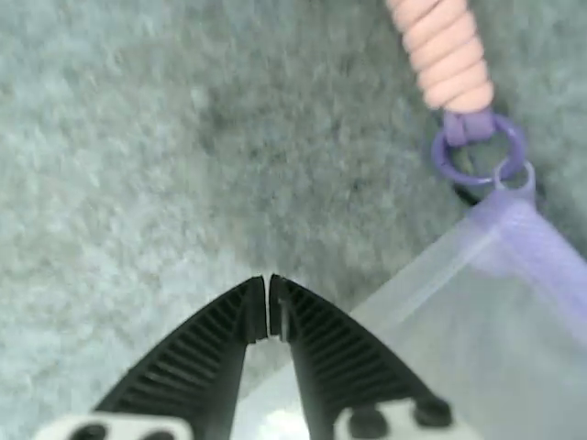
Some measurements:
When the surface at 341,414 and the surface at 323,333 are compared by camera distance, the farther is the surface at 323,333.
The estimated depth of the surface at 401,373 from the camera is three inches.
The surface at 202,350 has a depth from the camera of four inches.
